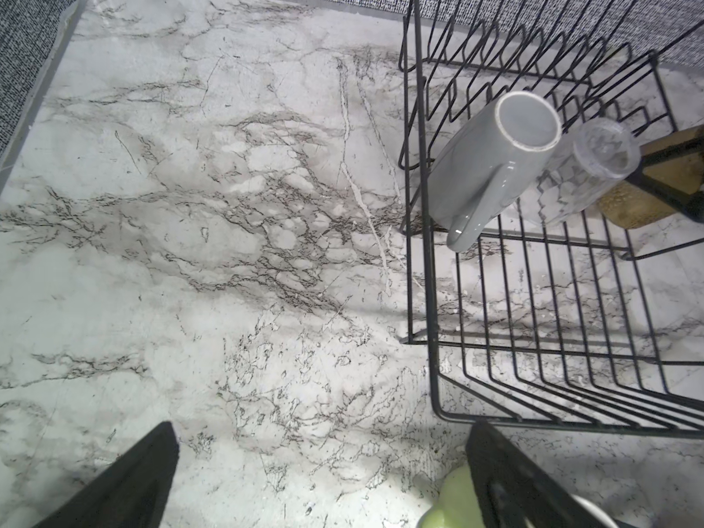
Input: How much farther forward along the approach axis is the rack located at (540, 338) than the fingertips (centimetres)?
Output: 18.0 cm
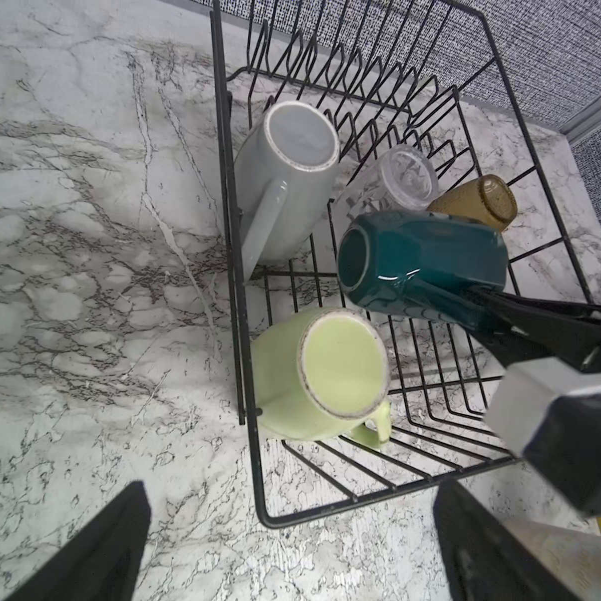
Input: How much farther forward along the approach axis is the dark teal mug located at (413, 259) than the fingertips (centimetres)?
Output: 13.1 cm
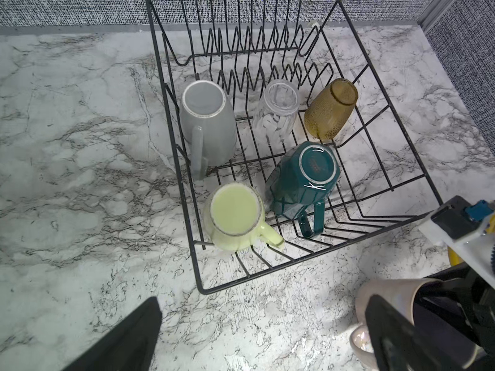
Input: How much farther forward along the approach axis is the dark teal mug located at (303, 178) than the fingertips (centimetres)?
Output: 15.5 cm
